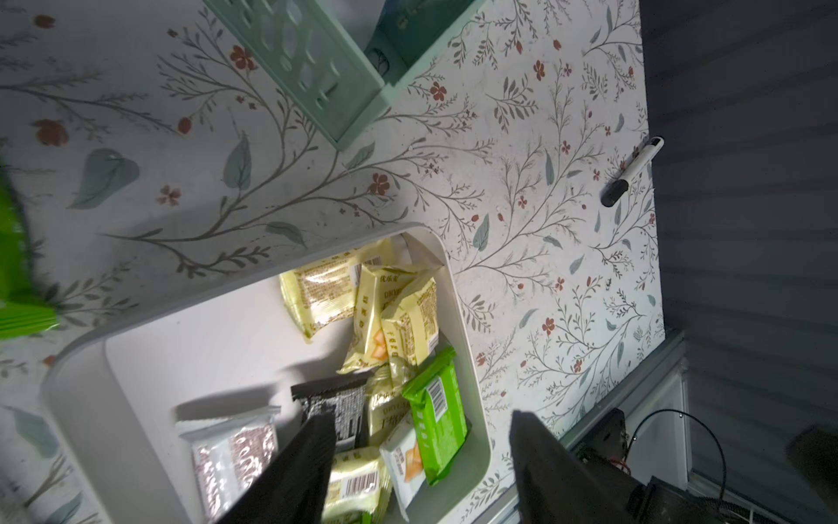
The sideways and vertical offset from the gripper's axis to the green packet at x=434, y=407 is 1 centimeter to the right and 9 centimeters down.
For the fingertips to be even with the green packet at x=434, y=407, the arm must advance 8 centimeters.
